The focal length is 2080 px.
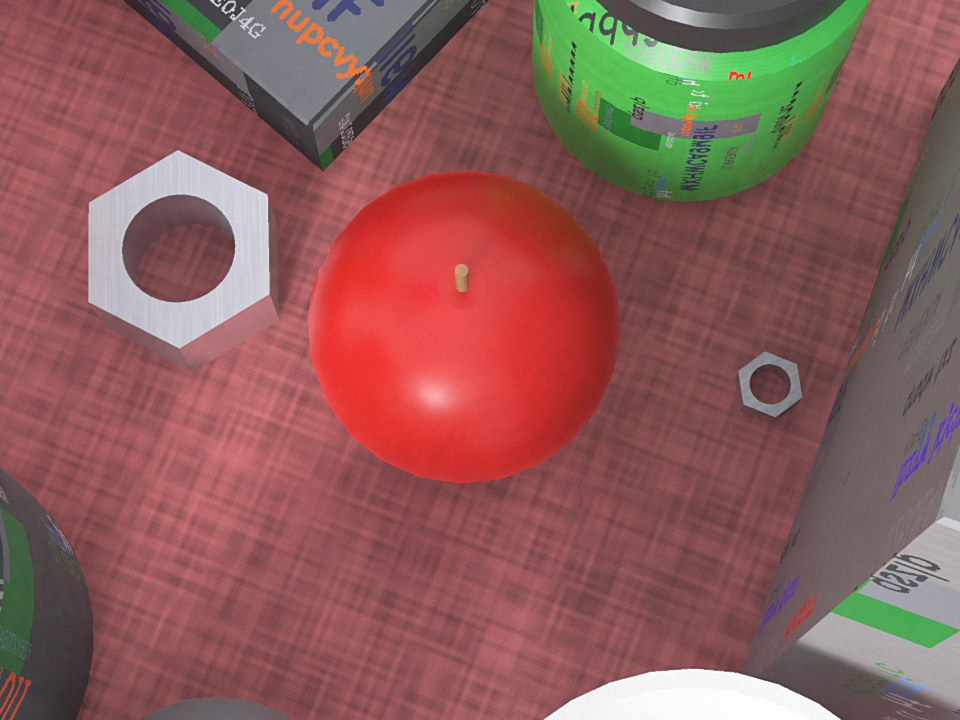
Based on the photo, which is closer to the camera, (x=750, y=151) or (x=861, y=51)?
(x=750, y=151)

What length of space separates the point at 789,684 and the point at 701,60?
0.392 feet

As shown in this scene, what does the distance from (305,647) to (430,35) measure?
0.451ft

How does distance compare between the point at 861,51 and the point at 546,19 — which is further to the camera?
the point at 861,51

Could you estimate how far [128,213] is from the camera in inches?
17.56

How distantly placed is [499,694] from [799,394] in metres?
0.091

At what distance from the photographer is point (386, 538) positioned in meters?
0.448

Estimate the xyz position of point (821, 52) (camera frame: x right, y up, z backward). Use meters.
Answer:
(0.065, 0.059, -0.397)

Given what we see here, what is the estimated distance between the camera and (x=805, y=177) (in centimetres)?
46.9

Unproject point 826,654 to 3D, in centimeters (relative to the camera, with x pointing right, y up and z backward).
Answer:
(5.8, -4.9, -34.9)

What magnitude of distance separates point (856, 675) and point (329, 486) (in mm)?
138

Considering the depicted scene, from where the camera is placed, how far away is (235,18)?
1.476 feet

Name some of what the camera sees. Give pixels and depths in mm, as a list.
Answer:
- nut (161, 211): 454 mm

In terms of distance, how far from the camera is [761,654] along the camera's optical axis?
1.335 feet

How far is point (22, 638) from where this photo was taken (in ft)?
1.225

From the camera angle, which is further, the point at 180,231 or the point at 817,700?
the point at 180,231

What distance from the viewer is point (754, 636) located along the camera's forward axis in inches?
17.34

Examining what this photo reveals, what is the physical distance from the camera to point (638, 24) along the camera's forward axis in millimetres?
385
